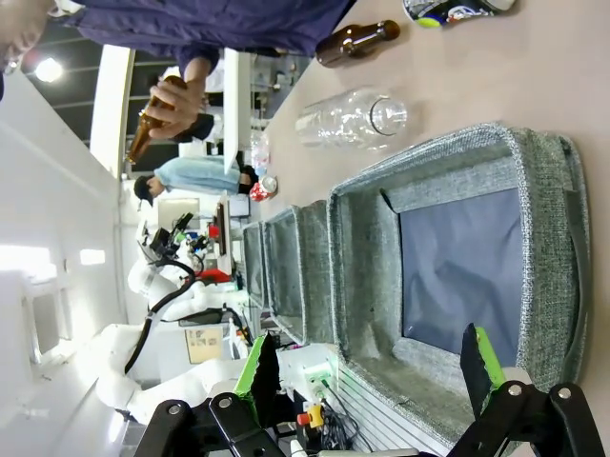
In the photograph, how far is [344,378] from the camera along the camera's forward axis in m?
0.900

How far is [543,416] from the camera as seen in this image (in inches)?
2.53

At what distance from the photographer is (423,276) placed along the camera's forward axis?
36.6 cm

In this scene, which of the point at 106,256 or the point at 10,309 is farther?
the point at 106,256

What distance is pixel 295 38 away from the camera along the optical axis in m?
0.651

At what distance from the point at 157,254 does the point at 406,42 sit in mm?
930

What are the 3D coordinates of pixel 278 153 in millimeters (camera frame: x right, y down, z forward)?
(-57, -229, 918)

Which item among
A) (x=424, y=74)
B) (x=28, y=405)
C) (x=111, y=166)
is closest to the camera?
(x=424, y=74)

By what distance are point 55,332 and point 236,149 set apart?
8.248 ft

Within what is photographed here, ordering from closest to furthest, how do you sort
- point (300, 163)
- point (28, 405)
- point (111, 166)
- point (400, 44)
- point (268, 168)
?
1. point (400, 44)
2. point (300, 163)
3. point (268, 168)
4. point (28, 405)
5. point (111, 166)

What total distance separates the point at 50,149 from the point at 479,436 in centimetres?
391.5

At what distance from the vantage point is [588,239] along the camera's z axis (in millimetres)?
175

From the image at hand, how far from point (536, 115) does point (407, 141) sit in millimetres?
177

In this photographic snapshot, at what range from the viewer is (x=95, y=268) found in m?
4.150

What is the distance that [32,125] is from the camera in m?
2.399

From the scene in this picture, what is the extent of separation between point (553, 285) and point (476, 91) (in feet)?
0.627

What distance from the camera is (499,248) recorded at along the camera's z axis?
0.263m

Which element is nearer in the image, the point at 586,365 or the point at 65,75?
the point at 586,365

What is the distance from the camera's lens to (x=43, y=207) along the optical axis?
2.699 m

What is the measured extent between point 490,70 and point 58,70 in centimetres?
594.3

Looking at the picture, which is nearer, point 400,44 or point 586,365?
point 586,365

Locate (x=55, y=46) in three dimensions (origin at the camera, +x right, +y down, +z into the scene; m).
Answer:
(-4.249, -3.356, 4.284)

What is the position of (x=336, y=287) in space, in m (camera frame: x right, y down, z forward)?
(0.045, 0.059, 0.417)
